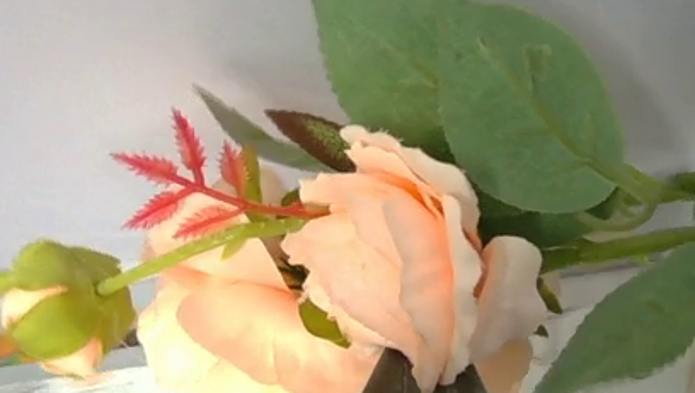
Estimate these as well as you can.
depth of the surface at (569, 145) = 13.6 cm.
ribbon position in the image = Ribbon not visible.
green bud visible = True.
